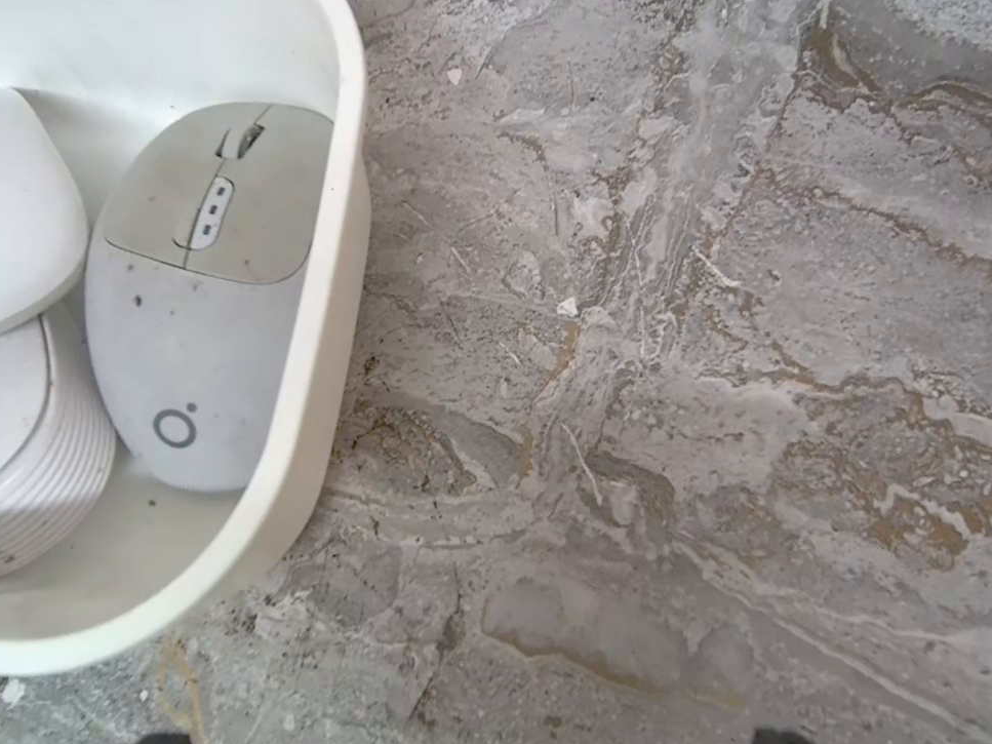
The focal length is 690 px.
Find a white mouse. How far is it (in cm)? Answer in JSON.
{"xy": [204, 228], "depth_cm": 17.9}
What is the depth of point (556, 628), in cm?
18.3
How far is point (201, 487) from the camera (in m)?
0.184
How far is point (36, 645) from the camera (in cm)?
12.5
